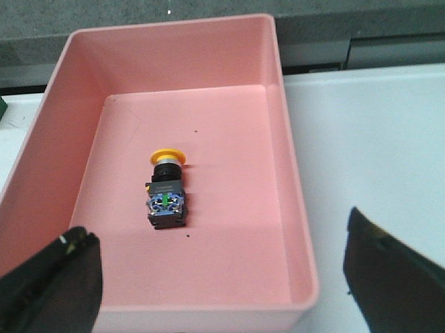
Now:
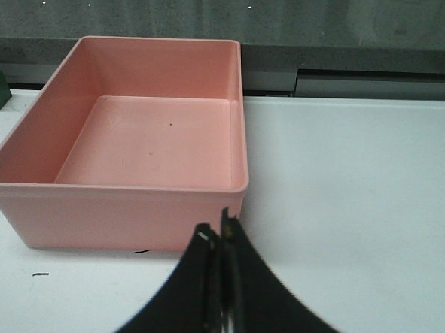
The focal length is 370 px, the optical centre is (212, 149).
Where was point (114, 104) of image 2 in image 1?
[124, 106]
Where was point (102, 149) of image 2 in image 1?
[116, 176]
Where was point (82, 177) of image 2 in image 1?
[97, 220]
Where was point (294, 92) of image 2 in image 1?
[345, 63]
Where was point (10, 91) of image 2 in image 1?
[4, 99]
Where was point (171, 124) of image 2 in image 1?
[195, 131]
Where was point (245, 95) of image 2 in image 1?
[284, 76]
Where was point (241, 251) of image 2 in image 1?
on the gripper
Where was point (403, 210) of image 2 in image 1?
out of view
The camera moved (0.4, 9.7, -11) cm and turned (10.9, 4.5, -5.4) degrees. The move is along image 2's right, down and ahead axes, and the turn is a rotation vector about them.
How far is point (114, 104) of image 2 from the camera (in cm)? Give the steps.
In image 1: (124, 106)
Lens distortion: small
With the camera's turn undone = (124, 106) rotated by (-10.9, -4.5, 5.4) degrees = (94, 167)
Parallax in y = 167 - 104 = 63 px
Pixels from centre = 167 - 149 = 18 px
Depth = (focal length × move down - pixels from centre × move ahead) / parallax = (370 × 9.7 - 18 × (-11)) / 63 = (3589 - (-198)) / 63 = 3787 / 63 = 60.1 cm
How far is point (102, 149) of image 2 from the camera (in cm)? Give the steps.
In image 1: (116, 176)
Lens distortion: small
With the camera's turn undone = (116, 176) rotated by (-10.9, -4.5, 5.4) degrees = (75, 239)
Parallax in y = 239 - 149 = 90 px
Pixels from centre = 239 - 149 = 90 px
Depth = (focal length × move down - pixels from centre × move ahead) / parallax = (370 × 9.7 - 90 × (-11)) / 90 = (3589 - (-990)) / 90 = 4579 / 90 = 50.9 cm
